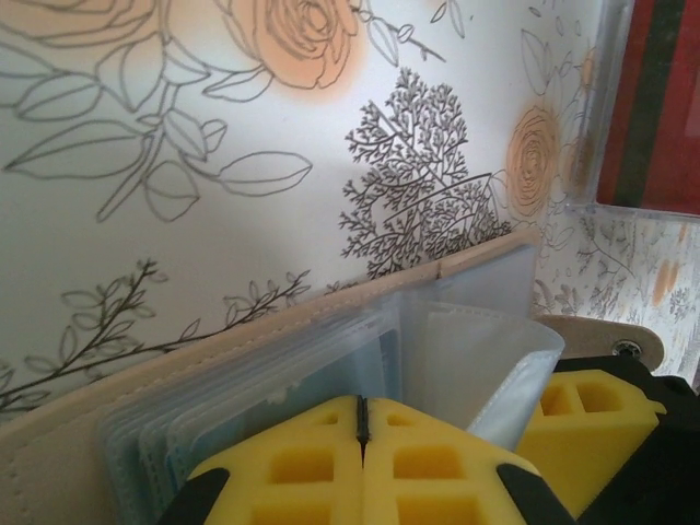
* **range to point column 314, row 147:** 8.9 centimetres
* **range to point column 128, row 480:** 7.3 centimetres
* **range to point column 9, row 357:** 6.1 centimetres
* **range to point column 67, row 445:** 6.8 centimetres
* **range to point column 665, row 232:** 31.5 centimetres
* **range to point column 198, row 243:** 7.7 centimetres
